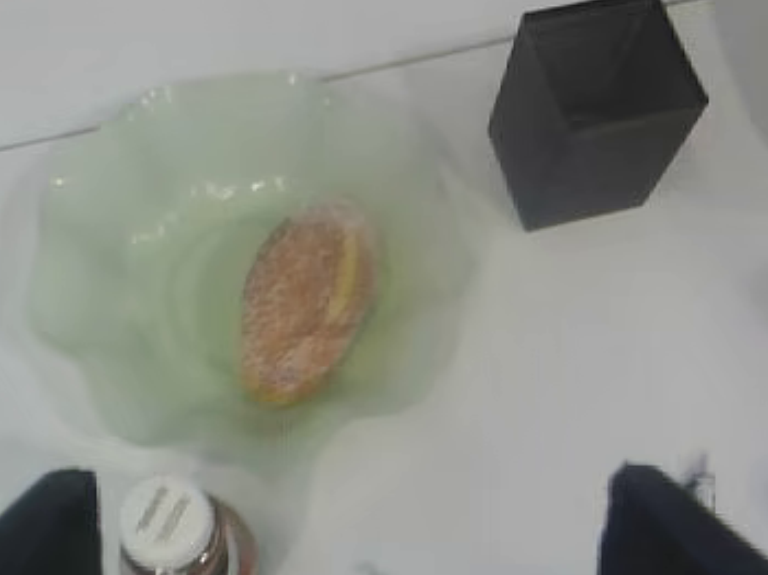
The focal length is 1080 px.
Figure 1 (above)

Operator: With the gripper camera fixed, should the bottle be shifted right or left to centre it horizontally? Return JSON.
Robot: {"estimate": "right"}
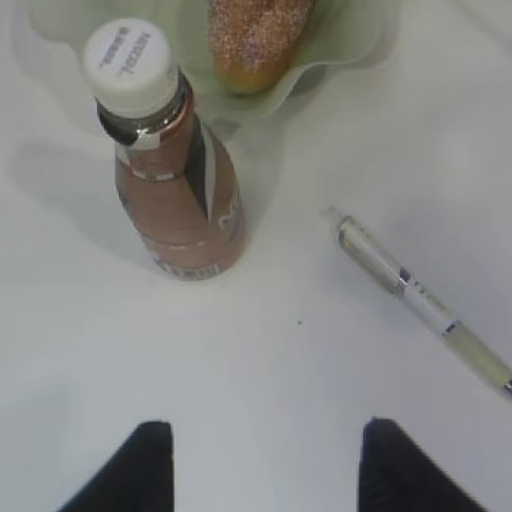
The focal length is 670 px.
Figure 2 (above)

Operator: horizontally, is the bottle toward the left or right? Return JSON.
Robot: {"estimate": "left"}
